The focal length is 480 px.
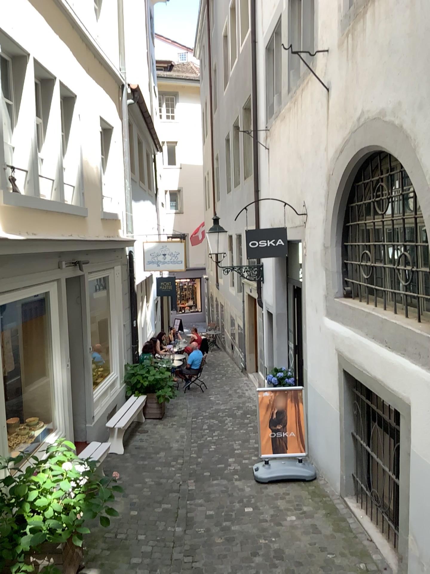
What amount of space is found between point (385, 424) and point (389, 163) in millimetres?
2283

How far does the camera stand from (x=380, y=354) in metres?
4.18

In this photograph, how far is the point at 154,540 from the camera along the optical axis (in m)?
4.64

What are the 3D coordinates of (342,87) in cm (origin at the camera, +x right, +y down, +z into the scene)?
(122, -190, 461)

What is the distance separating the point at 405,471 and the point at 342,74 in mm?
3602

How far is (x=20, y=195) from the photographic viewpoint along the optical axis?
16.0 ft

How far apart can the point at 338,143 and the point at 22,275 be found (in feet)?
11.3

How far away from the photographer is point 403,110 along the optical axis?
3432 mm

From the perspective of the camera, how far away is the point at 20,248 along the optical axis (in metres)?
4.53

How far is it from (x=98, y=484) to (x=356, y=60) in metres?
4.39

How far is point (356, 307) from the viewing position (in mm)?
4840

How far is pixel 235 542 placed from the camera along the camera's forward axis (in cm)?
459

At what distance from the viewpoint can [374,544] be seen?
4.50 metres

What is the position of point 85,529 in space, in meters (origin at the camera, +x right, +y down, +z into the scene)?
(-1.09, 2.03, 3.99)

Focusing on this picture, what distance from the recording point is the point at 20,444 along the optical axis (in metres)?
4.78

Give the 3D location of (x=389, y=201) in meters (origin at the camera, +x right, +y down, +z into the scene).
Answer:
(1.53, -0.73, 4.21)

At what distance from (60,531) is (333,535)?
2614 millimetres
